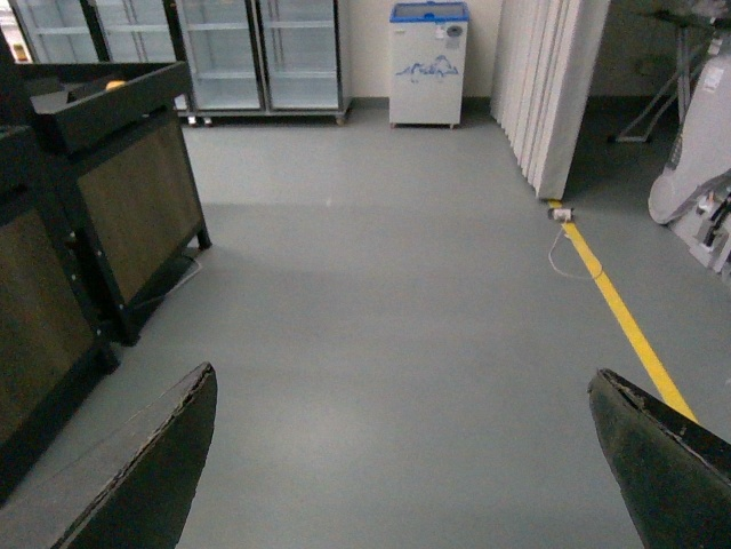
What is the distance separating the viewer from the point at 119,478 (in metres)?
0.067

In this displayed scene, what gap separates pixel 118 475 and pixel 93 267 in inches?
53.40

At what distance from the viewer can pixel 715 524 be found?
69 millimetres

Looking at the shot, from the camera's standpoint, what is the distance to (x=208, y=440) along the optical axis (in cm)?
9.5

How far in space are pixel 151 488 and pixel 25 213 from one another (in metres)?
1.225

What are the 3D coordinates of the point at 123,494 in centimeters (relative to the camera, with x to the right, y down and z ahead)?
(-3.6, 3.2, 6.8)

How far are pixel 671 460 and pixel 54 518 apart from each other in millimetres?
95

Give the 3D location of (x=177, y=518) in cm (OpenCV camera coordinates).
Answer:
(-3.5, 4.4, 8.4)

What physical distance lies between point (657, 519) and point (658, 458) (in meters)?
0.012

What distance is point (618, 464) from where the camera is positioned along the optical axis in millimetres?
90

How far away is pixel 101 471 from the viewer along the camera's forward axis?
0.068m

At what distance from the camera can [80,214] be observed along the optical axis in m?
1.180

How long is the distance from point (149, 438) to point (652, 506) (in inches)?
3.50

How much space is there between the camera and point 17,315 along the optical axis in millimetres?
1018

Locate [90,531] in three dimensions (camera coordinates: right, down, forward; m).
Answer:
(-0.038, 0.034, 0.061)

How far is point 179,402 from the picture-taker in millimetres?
83

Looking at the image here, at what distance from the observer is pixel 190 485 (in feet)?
0.287
